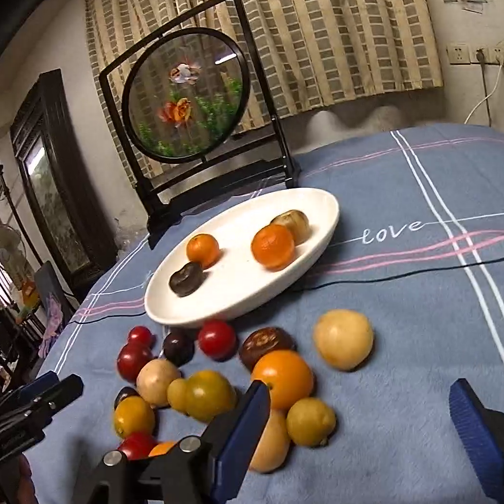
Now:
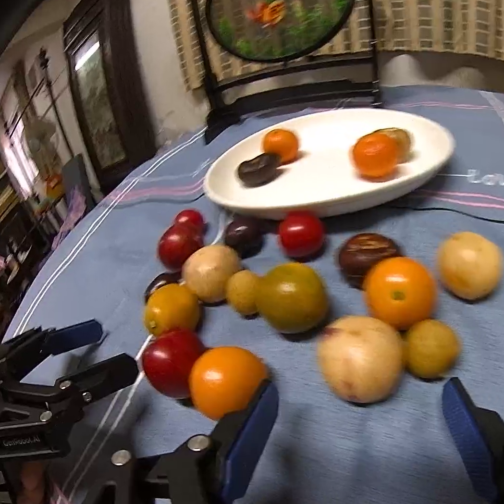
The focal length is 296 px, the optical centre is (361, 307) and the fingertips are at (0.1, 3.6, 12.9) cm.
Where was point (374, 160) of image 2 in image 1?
[270, 253]
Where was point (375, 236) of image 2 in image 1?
[267, 330]
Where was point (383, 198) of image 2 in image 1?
[281, 287]
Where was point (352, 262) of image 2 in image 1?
[248, 359]
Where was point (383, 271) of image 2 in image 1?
[261, 366]
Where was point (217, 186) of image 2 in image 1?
[153, 305]
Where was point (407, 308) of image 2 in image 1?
[279, 394]
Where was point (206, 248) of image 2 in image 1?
[151, 363]
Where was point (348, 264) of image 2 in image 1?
[246, 361]
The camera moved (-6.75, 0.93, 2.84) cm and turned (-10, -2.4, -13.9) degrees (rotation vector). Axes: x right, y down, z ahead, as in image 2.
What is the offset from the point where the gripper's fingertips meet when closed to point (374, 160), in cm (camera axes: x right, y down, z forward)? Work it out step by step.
Match in image 1: (270, 253)
Lens distortion: too large to triangulate
Estimated depth ≈ 23.5 cm
Right of the camera ≈ 1.1 cm
Down from the camera ≈ -12.8 cm
Offset = (right, down, depth) − fingertips = (1.1, -12.8, 23.5) − (0.1, 3.6, 12.9) = (1.0, -16.4, 10.6) cm
Is that point where the fingertips would close? no
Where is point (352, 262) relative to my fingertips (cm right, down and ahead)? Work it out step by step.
Match in image 1: (248, 359)
Lens distortion: too large to triangulate
Estimated depth ≈ 17.2 cm
Right of the camera = (x − centre x) × depth ÷ focal length = (352 − 361) × 17.2 ÷ 296 = -0.5 cm
Down from the camera = (y − centre y) × depth ÷ focal length = (262 − 307) × 17.2 ÷ 296 = -2.6 cm
Offset = (right, down, depth) − fingertips = (-0.5, -2.6, 17.2) − (0.1, 3.6, 12.9) = (-0.6, -6.2, 4.3) cm
Is that point where the fingertips would close? no
